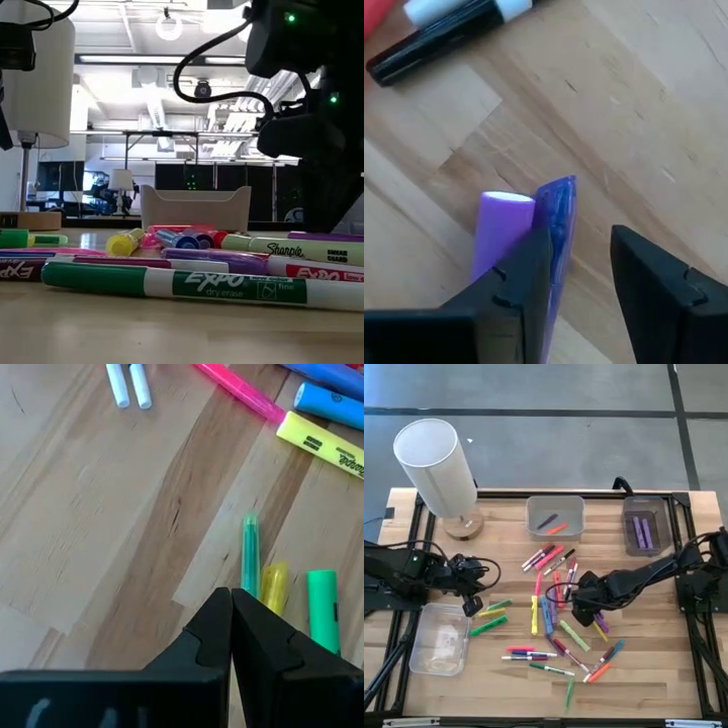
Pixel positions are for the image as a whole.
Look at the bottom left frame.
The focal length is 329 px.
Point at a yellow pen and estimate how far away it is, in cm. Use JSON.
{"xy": [274, 584], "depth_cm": 21.3}
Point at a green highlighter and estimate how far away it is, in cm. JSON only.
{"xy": [322, 607], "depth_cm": 20.8}
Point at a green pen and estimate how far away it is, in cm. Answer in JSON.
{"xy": [250, 551], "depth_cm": 21.4}
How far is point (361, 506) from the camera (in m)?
0.238
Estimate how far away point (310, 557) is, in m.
0.225
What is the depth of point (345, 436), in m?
0.248
